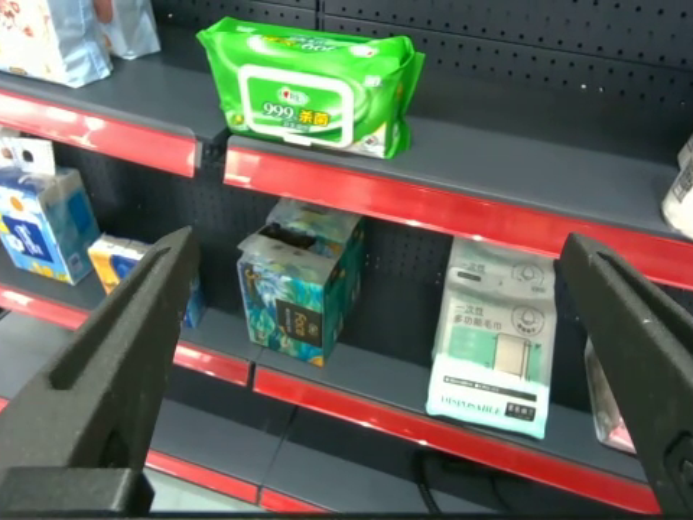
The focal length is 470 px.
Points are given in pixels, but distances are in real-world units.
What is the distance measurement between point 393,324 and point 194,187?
444 millimetres

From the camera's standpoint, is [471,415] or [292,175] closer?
[292,175]

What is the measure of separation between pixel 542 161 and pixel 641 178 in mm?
101

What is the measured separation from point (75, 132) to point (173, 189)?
0.387 metres

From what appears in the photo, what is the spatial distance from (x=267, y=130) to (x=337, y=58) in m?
0.101

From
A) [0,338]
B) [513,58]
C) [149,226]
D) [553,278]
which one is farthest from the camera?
[0,338]

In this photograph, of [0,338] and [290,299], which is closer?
[290,299]

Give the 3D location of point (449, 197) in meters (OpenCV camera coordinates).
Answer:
(0.098, -0.058, 0.443)

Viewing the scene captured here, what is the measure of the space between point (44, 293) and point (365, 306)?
539 millimetres

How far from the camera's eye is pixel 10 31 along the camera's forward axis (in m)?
0.518

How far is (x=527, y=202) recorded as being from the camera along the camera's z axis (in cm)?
43.2

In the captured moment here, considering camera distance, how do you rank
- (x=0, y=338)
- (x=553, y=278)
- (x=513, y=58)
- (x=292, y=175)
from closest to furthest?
(x=292, y=175) < (x=513, y=58) < (x=553, y=278) < (x=0, y=338)

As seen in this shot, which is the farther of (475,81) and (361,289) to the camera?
(361,289)

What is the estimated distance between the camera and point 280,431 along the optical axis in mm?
998

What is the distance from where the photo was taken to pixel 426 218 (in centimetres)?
45.2

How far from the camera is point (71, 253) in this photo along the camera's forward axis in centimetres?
78.0

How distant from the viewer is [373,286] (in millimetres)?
862

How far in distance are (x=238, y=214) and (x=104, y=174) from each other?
0.282m

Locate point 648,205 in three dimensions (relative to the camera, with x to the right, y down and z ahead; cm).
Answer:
(28.7, -5.1, 44.6)

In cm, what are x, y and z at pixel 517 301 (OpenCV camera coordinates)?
(26.4, 6.3, 72.4)

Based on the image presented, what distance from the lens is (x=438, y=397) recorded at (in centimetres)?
67.5

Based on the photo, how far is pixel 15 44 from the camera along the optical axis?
525mm

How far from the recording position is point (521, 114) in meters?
0.575
